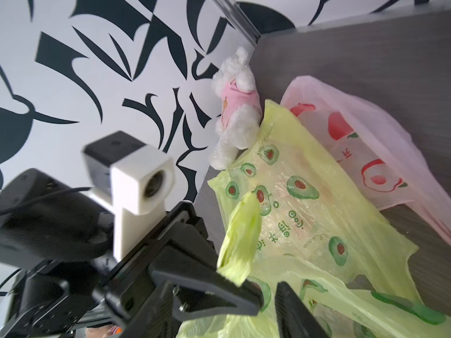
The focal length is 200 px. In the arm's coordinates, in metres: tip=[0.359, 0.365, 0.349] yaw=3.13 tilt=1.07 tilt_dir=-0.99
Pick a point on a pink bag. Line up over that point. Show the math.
Pink bag: at (385, 152)
Spot straight below the gripper: (375, 268)
Error right in the image ≈ 0.050 m
Error up in the image ≈ 0.147 m
Image right, in the arm's axes = (cos(yaw), sin(yaw)) = (cos(3.13), sin(3.13)) = (-1.000, 0.012)
Image up, in the arm's axes = (-sin(yaw), cos(yaw)) = (-0.012, -1.000)
Move = error right × image right + error up × image up = 0.050 × (-1.000, 0.012) + 0.147 × (-0.012, -1.000) = (-0.052, -0.146) m
New position = tip + move = (0.359, 0.365) + (-0.052, -0.146) = (0.307, 0.219) m
Distance to move = √((-0.052)² + (-0.146)²) = 0.155 m
Lined up to begin with (within 0.02 m)? 0.155 ≥ 0.02, so no
